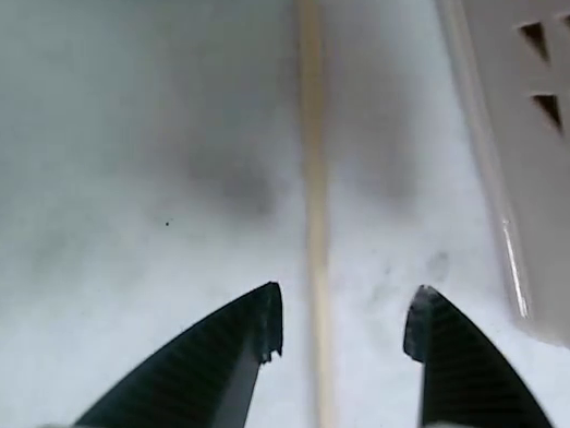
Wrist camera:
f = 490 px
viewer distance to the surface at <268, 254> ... 15.2 cm
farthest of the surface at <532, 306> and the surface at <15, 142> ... the surface at <532, 306>
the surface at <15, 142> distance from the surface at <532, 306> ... 16.4 cm
